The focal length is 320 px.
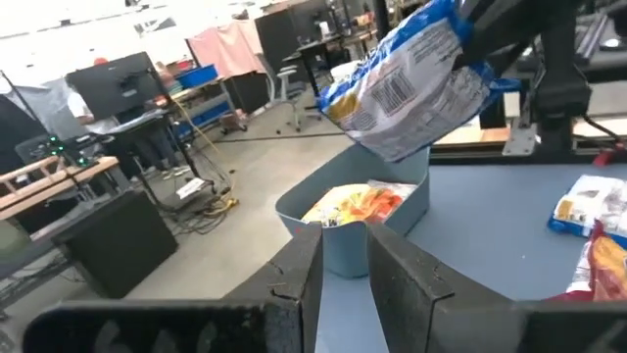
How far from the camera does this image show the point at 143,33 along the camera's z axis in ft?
16.386

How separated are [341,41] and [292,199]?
13.954ft

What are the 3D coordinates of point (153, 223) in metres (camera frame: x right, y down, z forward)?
(-1.241, 0.331, 2.403)

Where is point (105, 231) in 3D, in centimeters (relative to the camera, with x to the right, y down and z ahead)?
(-142.7, 35.4, 212.7)

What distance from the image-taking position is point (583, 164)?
554 millimetres

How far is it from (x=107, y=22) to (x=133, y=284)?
165.74 inches

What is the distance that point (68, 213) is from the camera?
11.796 feet

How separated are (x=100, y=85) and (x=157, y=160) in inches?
37.68

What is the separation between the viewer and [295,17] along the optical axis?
4261mm

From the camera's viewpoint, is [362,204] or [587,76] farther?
[587,76]

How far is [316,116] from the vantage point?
15.298 ft

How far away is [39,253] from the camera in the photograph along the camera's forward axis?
226.4 centimetres

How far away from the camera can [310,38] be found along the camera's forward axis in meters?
4.375

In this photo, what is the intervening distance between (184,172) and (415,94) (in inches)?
155.53

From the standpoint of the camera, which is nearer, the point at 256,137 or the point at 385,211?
the point at 385,211

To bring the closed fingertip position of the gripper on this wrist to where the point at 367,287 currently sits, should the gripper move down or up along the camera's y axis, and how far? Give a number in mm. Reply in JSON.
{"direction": "down", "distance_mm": 144}

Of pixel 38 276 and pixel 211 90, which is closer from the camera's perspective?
pixel 38 276

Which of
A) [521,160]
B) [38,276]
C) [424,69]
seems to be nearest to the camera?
[424,69]

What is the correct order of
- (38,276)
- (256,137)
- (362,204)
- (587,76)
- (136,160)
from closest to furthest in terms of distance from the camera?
1. (362,204)
2. (587,76)
3. (38,276)
4. (136,160)
5. (256,137)

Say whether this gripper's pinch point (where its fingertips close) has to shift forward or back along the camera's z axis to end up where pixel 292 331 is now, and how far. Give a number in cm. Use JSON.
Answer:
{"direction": "back", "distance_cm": 6.5}

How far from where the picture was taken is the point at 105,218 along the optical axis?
2.126m

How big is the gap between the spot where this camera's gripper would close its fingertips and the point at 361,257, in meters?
0.383

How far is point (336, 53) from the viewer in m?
4.536

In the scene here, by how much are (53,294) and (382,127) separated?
3.276 metres

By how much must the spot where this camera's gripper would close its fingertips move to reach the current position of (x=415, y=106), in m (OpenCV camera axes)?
(0.067, -0.076, 0.136)

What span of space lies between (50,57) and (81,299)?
138.41 inches

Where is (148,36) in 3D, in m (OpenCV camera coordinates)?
(-2.678, -2.276, 5.015)
